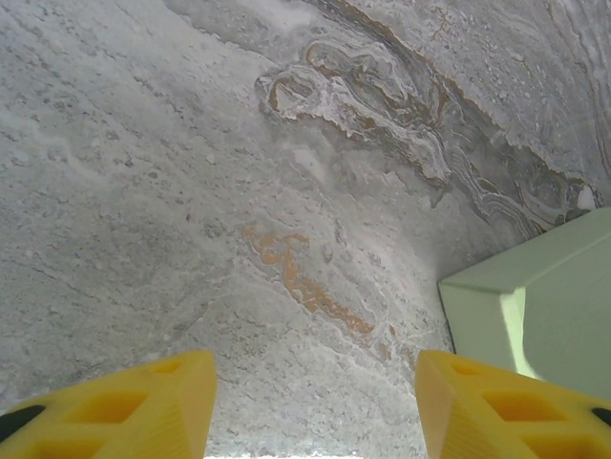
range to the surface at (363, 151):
16.7 cm
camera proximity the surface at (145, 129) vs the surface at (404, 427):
the surface at (145, 129)
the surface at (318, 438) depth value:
14.8 cm
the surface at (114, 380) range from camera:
7.3 cm
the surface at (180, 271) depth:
13.0 cm
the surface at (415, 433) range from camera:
17.0 cm
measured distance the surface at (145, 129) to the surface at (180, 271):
5.0 cm
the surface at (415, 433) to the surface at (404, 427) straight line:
0.8 cm
